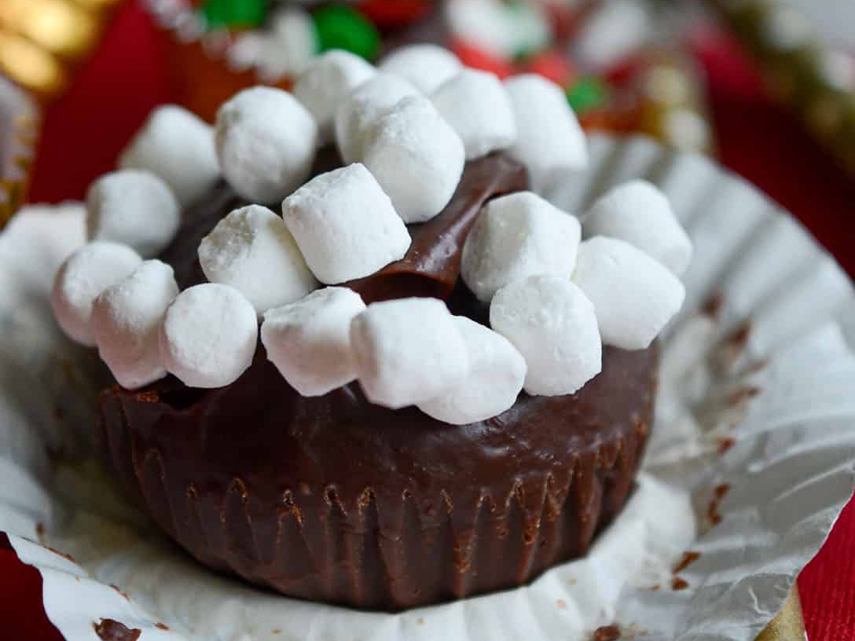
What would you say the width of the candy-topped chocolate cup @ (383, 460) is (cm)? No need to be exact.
4 cm

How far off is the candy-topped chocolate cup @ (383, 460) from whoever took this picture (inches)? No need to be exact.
5 in

